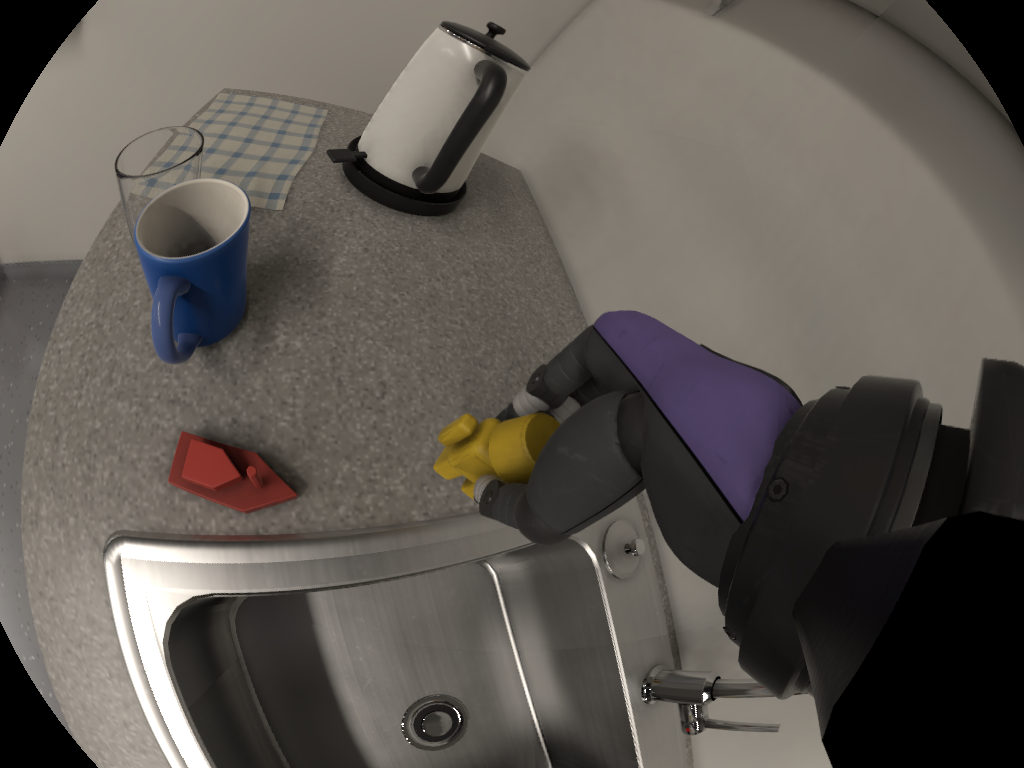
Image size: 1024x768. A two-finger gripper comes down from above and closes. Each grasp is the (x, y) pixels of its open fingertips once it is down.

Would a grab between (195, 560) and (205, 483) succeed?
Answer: No

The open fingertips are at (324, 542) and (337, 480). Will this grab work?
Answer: No

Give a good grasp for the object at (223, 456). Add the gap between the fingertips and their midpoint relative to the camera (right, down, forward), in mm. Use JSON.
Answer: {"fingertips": [[155, 485], [287, 457]], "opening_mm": 90, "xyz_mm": [-166, 50, 138]}

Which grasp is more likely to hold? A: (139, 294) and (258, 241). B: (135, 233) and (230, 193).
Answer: A

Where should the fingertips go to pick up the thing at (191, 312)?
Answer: [[136, 287], [258, 246]]

